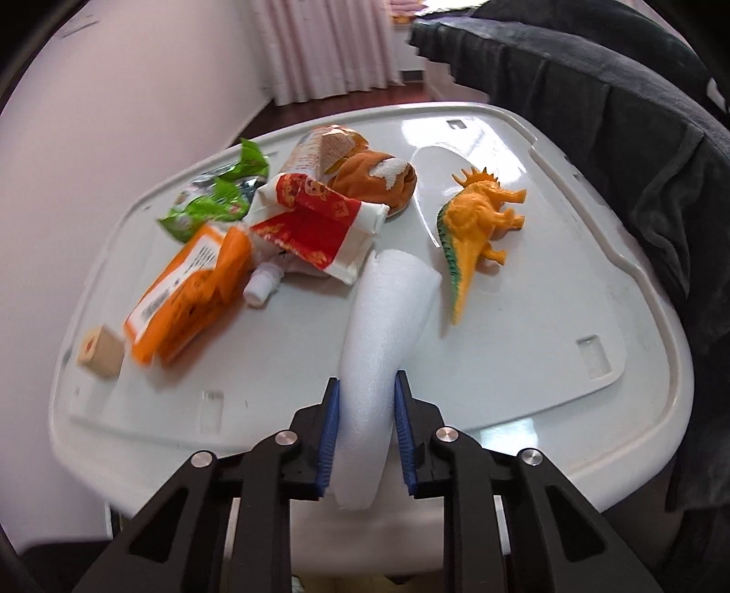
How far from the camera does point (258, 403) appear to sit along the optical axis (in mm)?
143

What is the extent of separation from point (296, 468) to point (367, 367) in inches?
2.02

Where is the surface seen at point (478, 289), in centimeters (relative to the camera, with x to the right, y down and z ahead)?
(6.6, -1.6, 15.7)

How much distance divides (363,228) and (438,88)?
45.18 inches

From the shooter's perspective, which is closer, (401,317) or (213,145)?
(401,317)

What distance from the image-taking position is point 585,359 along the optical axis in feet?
0.401

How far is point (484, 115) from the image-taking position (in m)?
0.279

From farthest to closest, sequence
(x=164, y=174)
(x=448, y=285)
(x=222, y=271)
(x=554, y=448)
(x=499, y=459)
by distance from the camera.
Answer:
(x=164, y=174), (x=448, y=285), (x=222, y=271), (x=554, y=448), (x=499, y=459)

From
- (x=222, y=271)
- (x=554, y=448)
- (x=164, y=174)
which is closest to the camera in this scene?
(x=554, y=448)

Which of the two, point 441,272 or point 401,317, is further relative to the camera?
point 441,272

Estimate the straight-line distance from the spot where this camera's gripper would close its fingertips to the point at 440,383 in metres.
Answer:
0.035

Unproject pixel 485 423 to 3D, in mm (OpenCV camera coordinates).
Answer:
(56, 52, 119)

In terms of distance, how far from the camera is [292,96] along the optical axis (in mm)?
1392

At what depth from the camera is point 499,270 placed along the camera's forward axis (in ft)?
0.529

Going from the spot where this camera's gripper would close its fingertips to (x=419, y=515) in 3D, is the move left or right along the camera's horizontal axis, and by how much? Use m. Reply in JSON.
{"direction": "right", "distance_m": 0.022}

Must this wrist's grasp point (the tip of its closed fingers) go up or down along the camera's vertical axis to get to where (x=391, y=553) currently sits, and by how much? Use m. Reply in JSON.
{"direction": "down", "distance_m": 0.072}

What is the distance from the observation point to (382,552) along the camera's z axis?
9.4 centimetres

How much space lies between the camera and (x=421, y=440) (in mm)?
76

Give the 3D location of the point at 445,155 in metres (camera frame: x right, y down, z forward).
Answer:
(0.075, -0.156, 0.234)

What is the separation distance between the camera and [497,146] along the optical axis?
236 millimetres

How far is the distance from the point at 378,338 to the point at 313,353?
5.6 centimetres

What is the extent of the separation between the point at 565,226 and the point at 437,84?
109.8 centimetres

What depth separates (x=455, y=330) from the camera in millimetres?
147

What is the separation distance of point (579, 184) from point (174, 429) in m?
0.380

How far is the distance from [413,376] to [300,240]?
0.324 feet

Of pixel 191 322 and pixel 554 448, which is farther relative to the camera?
pixel 191 322

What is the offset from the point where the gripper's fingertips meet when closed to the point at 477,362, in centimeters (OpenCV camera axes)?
(5.5, -1.2, 0.6)
